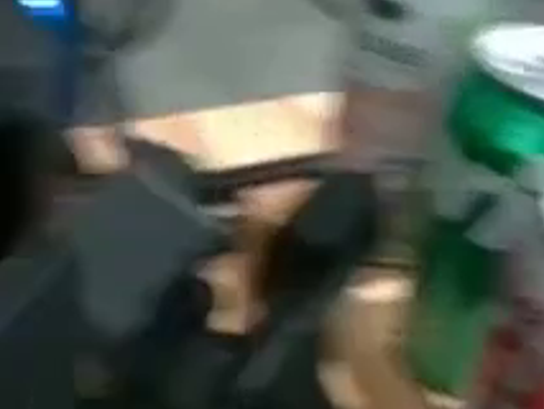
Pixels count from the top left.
Along the camera's viewing axis, the point at (144, 172) is 210 millimetres out.
The point at (16, 192) appears at a camera distance of 247 millimetres.
Measured from the camera, the point at (542, 54) is 243 millimetres away.
